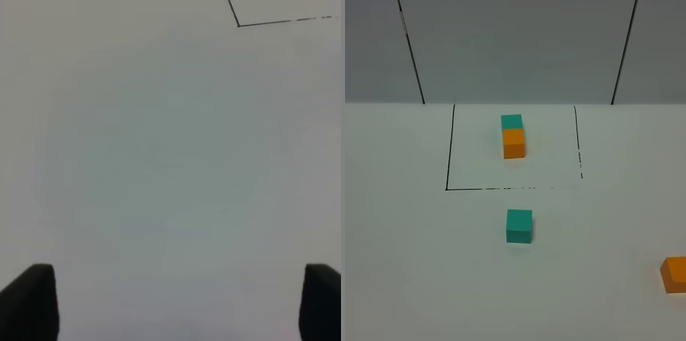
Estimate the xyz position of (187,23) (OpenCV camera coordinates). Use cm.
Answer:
(2.2, -19.7, 46.2)

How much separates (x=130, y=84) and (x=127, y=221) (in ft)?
0.559

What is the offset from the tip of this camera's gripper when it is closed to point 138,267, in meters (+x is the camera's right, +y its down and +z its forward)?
(-0.032, 0.051, 0.202)

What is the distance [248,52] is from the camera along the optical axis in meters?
0.437

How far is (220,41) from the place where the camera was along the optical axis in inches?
17.55

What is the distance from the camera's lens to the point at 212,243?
317 millimetres

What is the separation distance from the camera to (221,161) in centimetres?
36.0

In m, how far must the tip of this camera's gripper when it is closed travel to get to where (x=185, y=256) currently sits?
0.212

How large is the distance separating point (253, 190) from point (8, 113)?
10.79 inches

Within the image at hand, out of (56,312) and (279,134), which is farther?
(279,134)

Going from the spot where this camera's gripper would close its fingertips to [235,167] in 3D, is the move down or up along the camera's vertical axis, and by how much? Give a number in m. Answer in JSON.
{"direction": "up", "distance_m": 0.035}

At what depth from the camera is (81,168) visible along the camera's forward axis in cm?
35.2

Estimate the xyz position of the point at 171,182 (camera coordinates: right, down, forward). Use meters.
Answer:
(0.001, 0.012, 0.346)

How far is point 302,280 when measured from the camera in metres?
0.303

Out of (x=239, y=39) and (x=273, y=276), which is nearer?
(x=273, y=276)

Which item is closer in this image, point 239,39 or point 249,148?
point 249,148

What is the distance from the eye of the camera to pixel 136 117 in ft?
1.263

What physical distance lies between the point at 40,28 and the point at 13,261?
1.000ft

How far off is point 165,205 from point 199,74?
0.176 meters

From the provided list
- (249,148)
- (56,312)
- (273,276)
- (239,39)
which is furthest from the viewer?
(239,39)

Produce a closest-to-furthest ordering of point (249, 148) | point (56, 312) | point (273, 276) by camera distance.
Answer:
point (56, 312) → point (273, 276) → point (249, 148)

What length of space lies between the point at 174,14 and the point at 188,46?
0.063 meters

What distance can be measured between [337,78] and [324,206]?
0.172m

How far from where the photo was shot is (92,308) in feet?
0.945

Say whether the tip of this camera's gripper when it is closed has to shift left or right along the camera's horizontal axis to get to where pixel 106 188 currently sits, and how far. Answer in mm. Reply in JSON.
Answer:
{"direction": "left", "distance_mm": 68}

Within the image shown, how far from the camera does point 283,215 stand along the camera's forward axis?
1.090ft

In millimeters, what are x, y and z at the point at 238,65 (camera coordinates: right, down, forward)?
(83, -129, 427)
